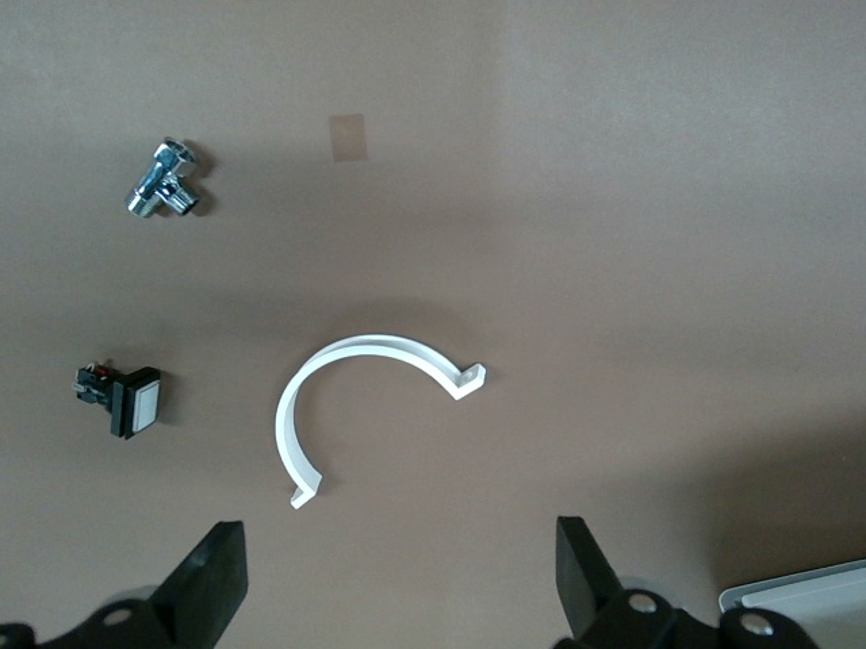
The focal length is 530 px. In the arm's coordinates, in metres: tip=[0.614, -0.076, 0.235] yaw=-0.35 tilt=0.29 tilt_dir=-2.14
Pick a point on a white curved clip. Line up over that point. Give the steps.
White curved clip: at (413, 352)
Spot straight below the gripper: (442, 295)
Offset right in the image ≈ -0.022 m
Offset up in the image ≈ -0.040 m
Image right, in the arm's axes = (cos(yaw), sin(yaw)) = (cos(-0.35), sin(-0.35)) = (0.939, -0.343)
Image up, in the arm's axes = (-sin(yaw), cos(yaw)) = (0.343, 0.939)
Move = offset right × image right + offset up × image up = -0.022 × (0.939, -0.343) + (-0.040) × (0.343, 0.939) = (-0.034, -0.030) m
Goal = tip + move = (0.614, -0.076) + (-0.034, -0.030) = (0.580, -0.106) m
Length of the move = √((-0.034)² + (-0.030)²) = 0.045 m
Lined up before the move (within 0.02 m)? 0.045 ≥ 0.02, so no
